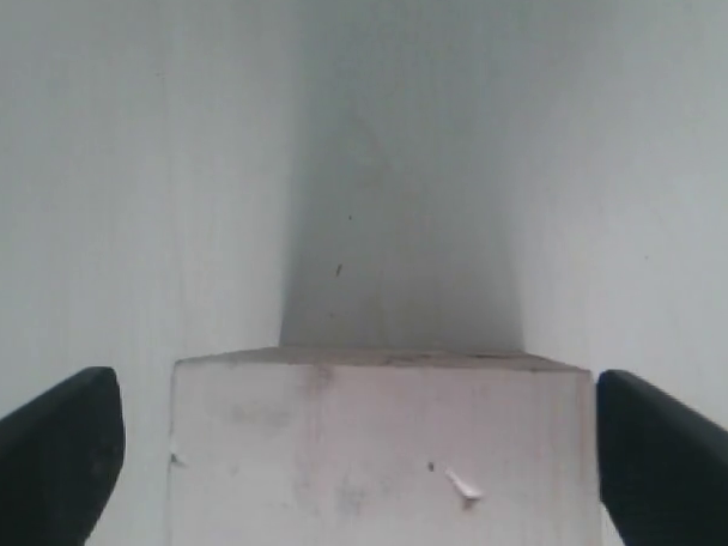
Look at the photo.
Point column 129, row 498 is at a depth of 8.0 in.
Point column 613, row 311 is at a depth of 7.4 in.
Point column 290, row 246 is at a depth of 7.8 in.
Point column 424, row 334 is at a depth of 7.6 in.
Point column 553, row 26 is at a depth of 7.6 in.
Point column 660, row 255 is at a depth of 7.4 in.
